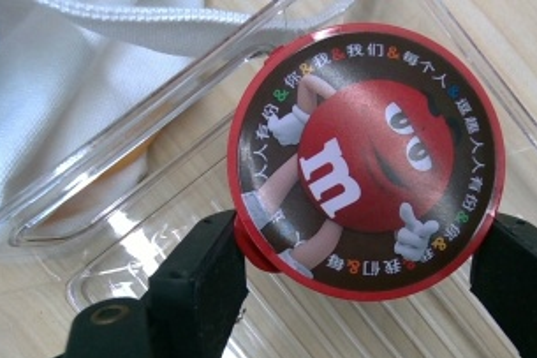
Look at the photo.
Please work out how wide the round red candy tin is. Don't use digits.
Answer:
six centimetres
